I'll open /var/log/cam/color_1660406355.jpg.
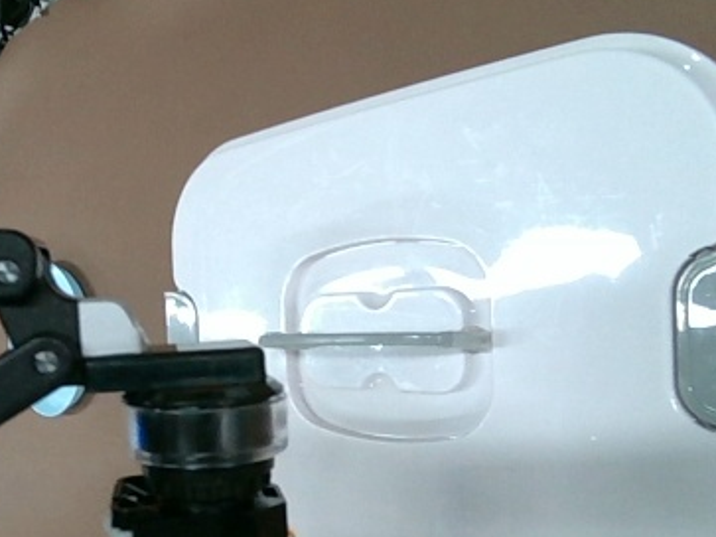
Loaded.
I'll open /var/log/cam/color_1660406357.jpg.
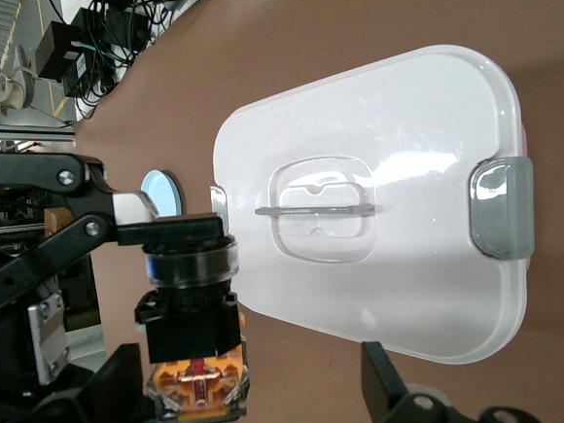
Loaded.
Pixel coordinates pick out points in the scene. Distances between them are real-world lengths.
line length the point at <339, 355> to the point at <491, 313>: 12.8 inches
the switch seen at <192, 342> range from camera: 5.1 inches
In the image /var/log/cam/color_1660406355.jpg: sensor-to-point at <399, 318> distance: 14.7 inches
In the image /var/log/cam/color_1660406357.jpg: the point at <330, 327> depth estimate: 13.9 inches
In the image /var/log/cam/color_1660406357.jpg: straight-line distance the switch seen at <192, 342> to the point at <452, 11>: 16.9 inches
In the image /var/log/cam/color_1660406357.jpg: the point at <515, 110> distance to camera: 9.3 inches
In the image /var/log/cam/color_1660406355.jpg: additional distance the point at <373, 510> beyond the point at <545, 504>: 2.3 inches
